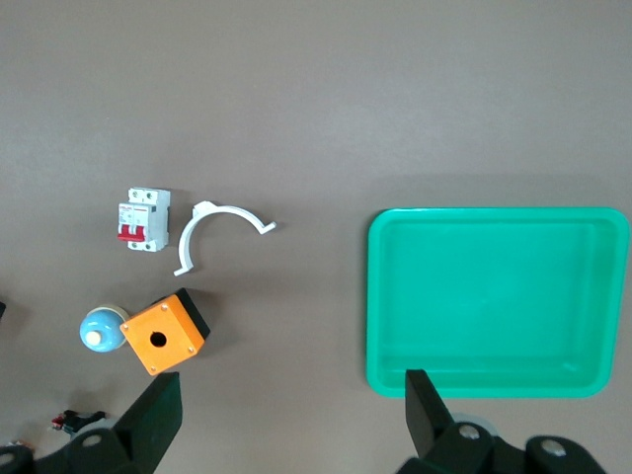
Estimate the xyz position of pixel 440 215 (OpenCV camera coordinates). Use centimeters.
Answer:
(15.7, -2.9, 48.9)

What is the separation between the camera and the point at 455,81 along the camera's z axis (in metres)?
0.474

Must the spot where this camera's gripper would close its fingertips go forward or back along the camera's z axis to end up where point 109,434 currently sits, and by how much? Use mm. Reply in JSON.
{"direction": "back", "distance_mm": 57}

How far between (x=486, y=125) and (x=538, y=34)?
4.78 inches

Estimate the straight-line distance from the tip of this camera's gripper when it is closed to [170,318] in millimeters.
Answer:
358

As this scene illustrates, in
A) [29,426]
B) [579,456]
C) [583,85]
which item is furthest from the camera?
[29,426]

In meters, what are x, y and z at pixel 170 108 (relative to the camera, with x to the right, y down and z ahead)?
(-0.190, -0.168, 0.488)

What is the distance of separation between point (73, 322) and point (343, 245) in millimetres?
404

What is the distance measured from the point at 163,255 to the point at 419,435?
1.544 feet

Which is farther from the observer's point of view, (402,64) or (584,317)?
(584,317)

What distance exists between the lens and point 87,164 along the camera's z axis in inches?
19.86

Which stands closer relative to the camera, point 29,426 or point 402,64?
point 402,64

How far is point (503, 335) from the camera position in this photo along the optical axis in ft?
1.754

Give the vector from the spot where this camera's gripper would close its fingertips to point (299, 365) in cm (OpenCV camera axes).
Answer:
(-1.6, 12.4, 38.8)

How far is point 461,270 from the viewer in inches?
20.42

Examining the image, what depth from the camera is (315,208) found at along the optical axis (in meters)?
0.508

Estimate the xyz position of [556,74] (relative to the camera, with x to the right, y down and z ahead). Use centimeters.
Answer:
(29.5, -20.4, 46.9)

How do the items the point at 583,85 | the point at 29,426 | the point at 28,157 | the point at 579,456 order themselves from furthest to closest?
the point at 29,426 > the point at 28,157 > the point at 583,85 > the point at 579,456

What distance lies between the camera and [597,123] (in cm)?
47.9

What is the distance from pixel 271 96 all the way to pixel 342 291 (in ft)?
0.899

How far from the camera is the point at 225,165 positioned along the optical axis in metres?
0.500

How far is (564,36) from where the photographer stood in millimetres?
461

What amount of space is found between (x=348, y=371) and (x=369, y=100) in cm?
37.4

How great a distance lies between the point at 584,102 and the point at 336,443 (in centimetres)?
58.0

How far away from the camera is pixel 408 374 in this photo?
5.67 inches

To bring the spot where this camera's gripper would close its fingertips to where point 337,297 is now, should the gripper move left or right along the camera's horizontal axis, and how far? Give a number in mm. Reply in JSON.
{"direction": "right", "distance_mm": 37}
